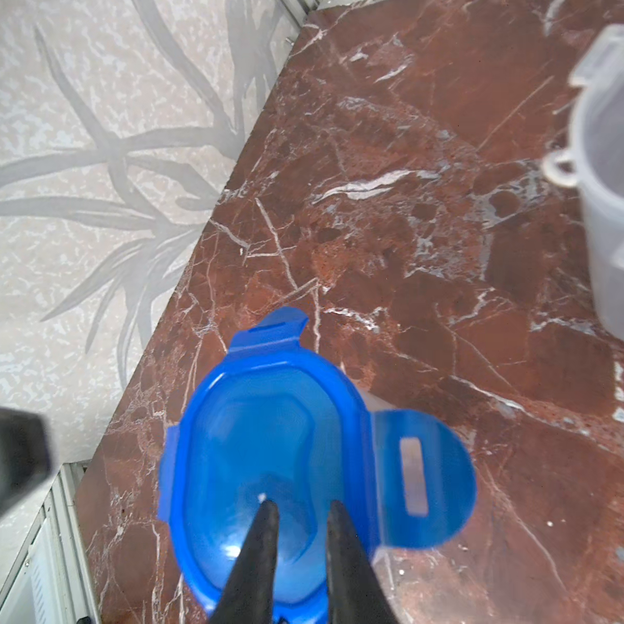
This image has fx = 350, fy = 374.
**Sideways, where's the blue lid at column 273, row 436 compared to the fingertips?**
I'd say 0.9 cm left.

**What is the forward (approach-axis) distance from the jaw tips to the blue lid at column 273, row 436?**
I'd say 2.7 cm.

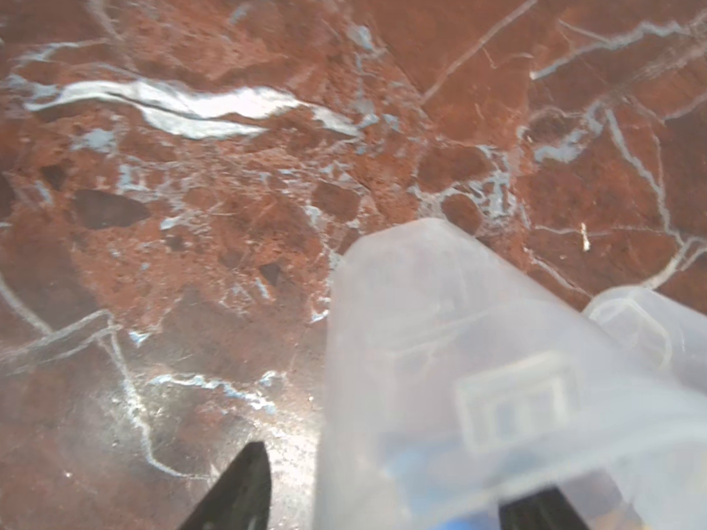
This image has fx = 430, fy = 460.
**Sideways, where's the marble at column 139, row 65 compared to the fingertips?**
I'd say 9.2 cm left.

**What is the forward (approach-axis) distance from the jaw tips to the marble at column 139, row 65?**
I'd say 10.9 cm.

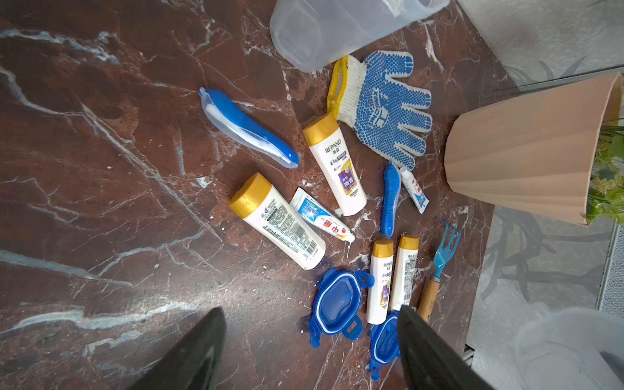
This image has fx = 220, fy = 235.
**Sideways, where's the glove at column 375, row 103 compared to the fingertips?**
I'd say 8.9 cm right.

**What is the forward (approach-axis) distance from the jaw tips to the toothpaste tube at column 304, row 203?**
I'd say 16.4 cm.

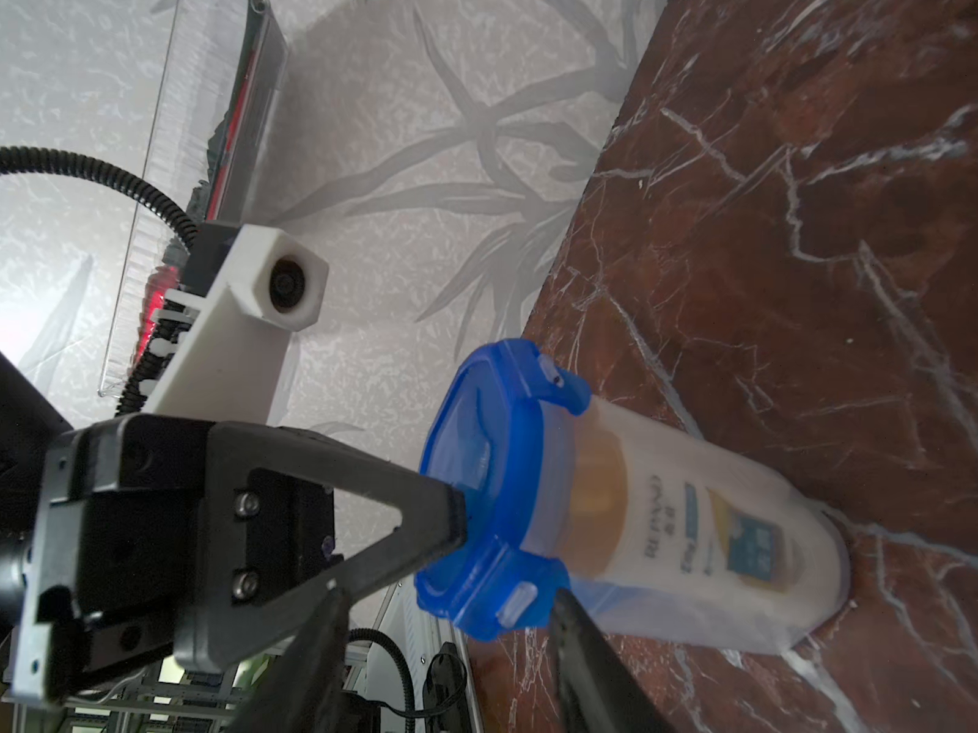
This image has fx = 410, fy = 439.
**Sideways, where's the lid at column 492, row 586 compared to the fingertips?**
I'd say 1.2 cm right.

**What is the forward (approach-axis) distance from the jaw tips to the lid at column 492, row 586?**
I'd say 1.1 cm.

